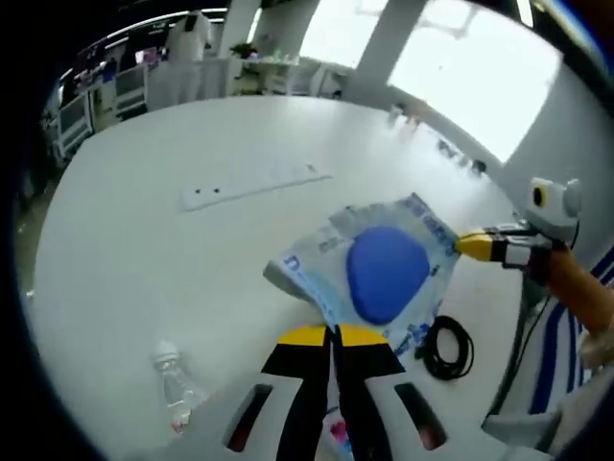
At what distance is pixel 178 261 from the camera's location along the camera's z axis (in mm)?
207

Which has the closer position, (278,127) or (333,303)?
(333,303)

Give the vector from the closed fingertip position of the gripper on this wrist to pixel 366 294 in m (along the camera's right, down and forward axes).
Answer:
(0.029, -0.012, 0.009)

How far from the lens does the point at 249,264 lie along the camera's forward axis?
241 millimetres

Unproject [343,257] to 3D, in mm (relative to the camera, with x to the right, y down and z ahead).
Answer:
(12, 15, 143)

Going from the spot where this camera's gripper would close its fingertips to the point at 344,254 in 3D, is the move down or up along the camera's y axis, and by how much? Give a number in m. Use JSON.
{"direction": "up", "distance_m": 0.038}

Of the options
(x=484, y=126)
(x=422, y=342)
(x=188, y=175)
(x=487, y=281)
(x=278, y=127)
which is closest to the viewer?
(x=422, y=342)

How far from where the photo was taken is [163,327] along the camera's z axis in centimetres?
15.5

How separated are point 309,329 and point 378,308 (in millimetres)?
52

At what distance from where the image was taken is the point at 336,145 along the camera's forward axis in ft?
1.713

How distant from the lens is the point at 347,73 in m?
2.325

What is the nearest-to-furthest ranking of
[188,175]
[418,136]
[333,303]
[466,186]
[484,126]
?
[333,303] < [188,175] < [466,186] < [418,136] < [484,126]

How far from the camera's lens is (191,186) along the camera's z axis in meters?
0.285

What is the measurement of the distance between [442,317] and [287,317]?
238 millimetres

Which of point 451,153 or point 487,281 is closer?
point 487,281

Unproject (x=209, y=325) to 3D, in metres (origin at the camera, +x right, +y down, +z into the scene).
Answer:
(-0.126, 0.095, 0.179)

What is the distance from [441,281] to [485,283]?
0.325m

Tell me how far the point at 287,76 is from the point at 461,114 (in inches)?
84.56

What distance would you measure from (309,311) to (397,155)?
1.997ft

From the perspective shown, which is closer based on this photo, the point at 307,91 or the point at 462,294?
the point at 462,294

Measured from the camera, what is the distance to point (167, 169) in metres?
0.290

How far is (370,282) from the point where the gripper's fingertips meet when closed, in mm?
41

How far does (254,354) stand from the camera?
17.8 centimetres

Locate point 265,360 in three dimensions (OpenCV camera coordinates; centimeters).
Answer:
(-6.3, 12.8, 17.7)

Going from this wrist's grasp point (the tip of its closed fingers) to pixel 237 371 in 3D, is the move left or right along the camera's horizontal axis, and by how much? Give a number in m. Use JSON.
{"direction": "left", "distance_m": 0.088}

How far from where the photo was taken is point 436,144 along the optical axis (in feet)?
3.401

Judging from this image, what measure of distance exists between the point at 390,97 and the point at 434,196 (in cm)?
231.5
